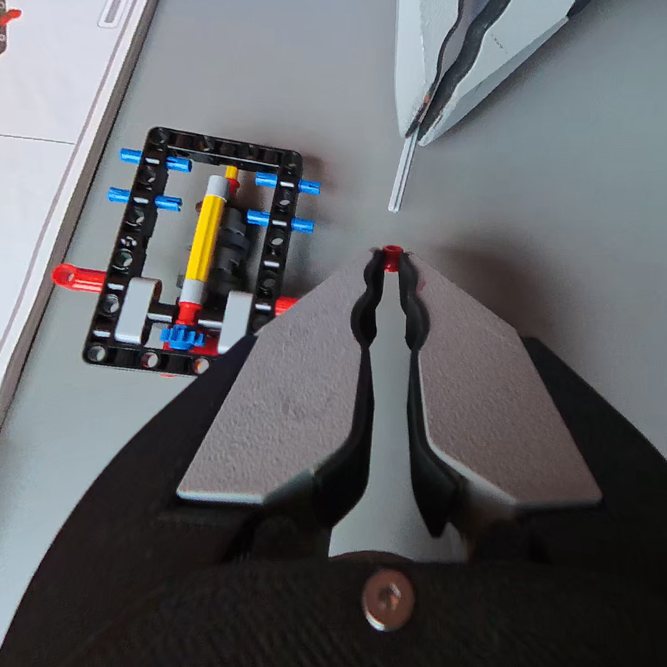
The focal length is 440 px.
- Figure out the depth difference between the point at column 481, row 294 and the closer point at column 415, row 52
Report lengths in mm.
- Close to 26 millimetres.
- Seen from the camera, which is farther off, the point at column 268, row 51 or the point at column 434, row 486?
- The point at column 268, row 51, it's more distant.
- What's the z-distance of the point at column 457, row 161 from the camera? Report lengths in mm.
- The camera is 176 millimetres from the point at column 457, row 161.
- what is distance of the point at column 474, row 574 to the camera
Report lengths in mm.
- Estimated at 53 millimetres.
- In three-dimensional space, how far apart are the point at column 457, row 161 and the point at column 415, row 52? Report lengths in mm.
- Approximately 50 millimetres.
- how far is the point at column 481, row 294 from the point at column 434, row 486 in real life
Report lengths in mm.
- Somewhere around 109 millimetres.
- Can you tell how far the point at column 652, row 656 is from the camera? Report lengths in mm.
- 44 millimetres.
